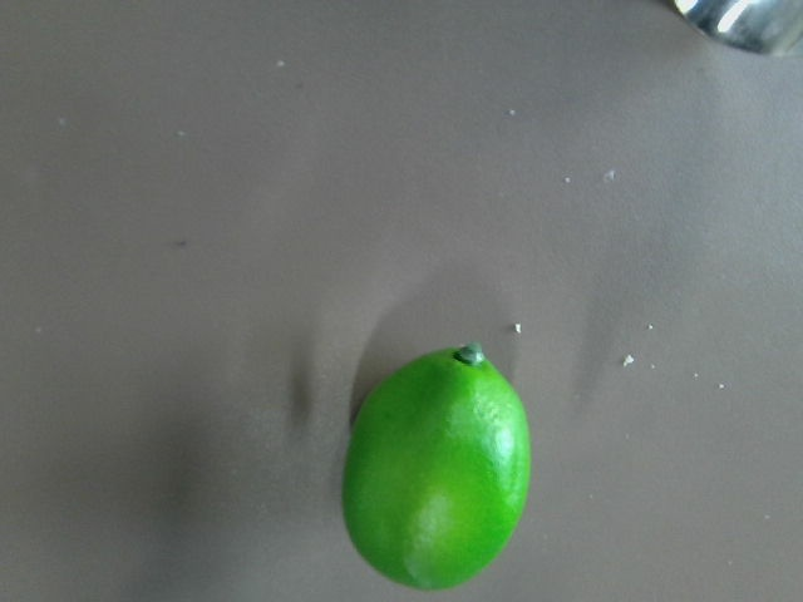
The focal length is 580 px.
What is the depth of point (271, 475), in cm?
19.9
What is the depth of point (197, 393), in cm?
18.7
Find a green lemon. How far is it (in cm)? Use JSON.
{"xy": [436, 477], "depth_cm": 15.1}
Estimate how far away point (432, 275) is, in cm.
18.3
